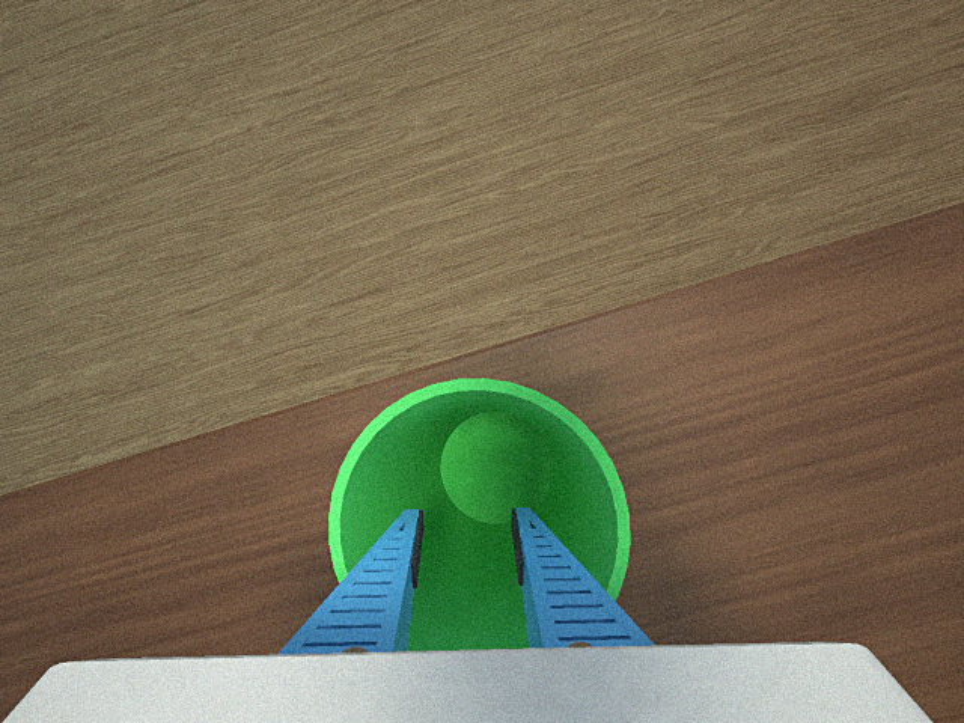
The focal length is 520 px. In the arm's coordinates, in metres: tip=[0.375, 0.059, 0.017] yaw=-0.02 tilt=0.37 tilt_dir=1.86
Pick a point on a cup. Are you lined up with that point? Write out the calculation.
Cup: pixel (478, 503)
Going straight down, the gripper lands at: (487, 470)
Gap right in the image ≈ -0.005 m
Gap up in the image ≈ -0.014 m
Image right, in the arm's axes = (cos(yaw), sin(yaw)) = (cos(-0.02), sin(-0.02)) = (1.000, -0.020)
Image up, in the arm's axes = (-sin(yaw), cos(yaw)) = (0.020, 1.000)
Move = gap right × image right + gap up × image up = -0.005 × (1.000, -0.020) + (-0.014) × (0.020, 1.000) = (-0.005, -0.014) m
New position = tip + move = (0.375, 0.059) + (-0.005, -0.014) = (0.370, 0.045) m
Distance to move = √((-0.005)² + (-0.014)²) = 0.015 m
Lined up (within 0.02 m)? 0.015 < 0.02, so yes
